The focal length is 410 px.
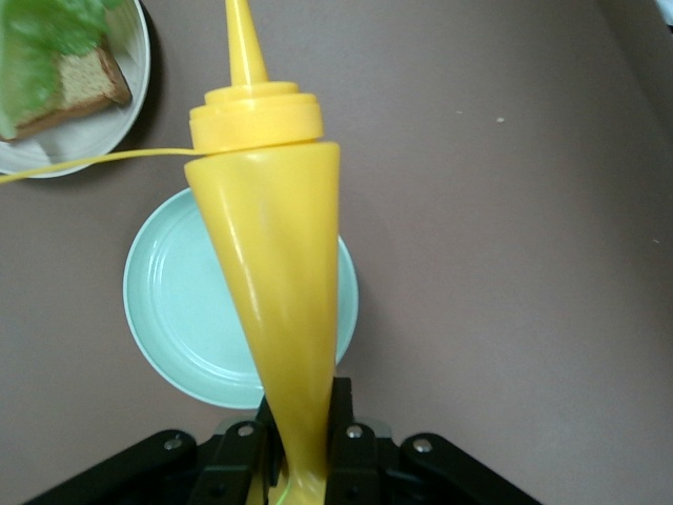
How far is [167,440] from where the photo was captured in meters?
0.11

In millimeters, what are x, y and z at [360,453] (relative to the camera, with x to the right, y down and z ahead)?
(6, 53, 107)

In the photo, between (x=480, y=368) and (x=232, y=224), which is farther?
(x=480, y=368)

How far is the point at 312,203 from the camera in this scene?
11.1 cm

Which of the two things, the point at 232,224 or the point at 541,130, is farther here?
the point at 541,130

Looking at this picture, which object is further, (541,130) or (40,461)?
(40,461)

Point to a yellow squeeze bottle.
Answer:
[273, 242]

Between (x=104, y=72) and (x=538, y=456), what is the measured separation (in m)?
0.51

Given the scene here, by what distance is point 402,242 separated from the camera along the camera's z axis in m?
0.36

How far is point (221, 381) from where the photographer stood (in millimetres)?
366

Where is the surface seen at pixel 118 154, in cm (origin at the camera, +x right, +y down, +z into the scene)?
(-18.9, -8.6, 34.5)

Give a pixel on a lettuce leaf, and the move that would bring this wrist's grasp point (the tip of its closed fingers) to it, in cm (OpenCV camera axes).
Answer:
(43, 32), offset (-20.7, -22.4, 13.4)

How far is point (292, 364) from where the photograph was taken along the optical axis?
119 mm

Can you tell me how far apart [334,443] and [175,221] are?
0.29m

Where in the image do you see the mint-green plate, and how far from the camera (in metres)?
(180, 304), 0.366 metres

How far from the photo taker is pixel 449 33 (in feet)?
1.11

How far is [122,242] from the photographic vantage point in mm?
368

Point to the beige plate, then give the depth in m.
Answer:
(105, 133), 0.349 m

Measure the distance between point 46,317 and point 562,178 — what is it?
0.48m

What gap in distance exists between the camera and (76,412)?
39.1 cm

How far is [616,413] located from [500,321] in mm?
143
